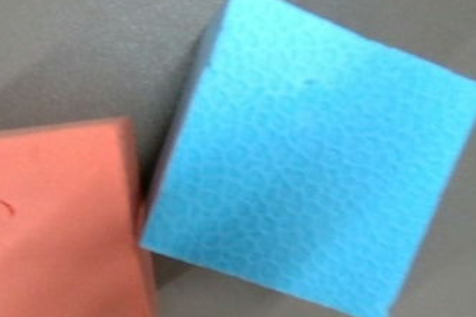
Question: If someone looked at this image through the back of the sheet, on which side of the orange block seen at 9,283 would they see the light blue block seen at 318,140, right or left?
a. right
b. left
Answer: b. left

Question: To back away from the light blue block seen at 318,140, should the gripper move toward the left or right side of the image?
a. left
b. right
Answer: a. left

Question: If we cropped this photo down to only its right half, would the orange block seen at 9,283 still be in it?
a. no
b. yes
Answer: a. no

